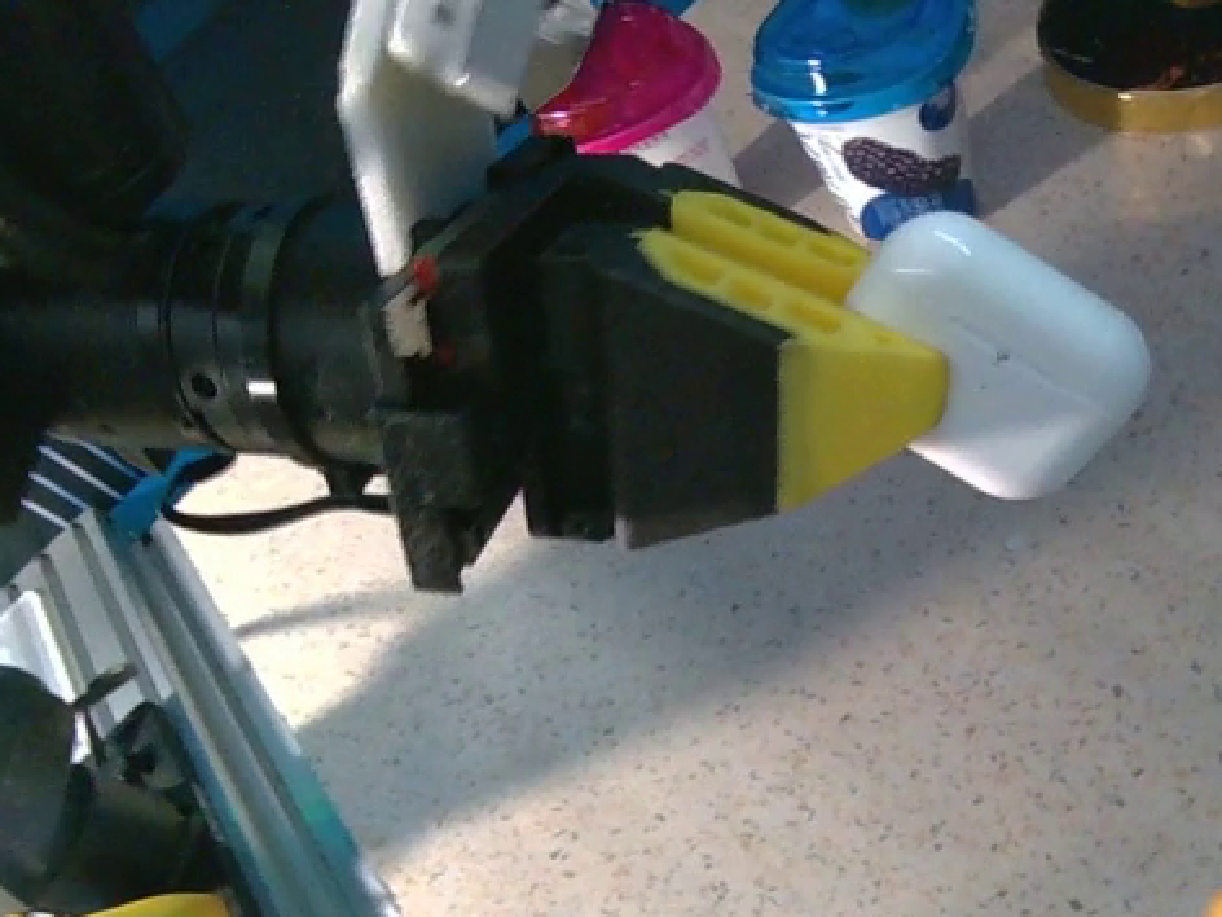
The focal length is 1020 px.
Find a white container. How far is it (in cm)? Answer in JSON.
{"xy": [1047, 358], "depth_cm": 19.3}
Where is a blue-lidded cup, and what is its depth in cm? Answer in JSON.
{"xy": [863, 53], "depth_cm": 41.9}
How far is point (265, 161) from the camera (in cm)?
66.1
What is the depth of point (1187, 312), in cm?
41.2
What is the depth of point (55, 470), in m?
0.68
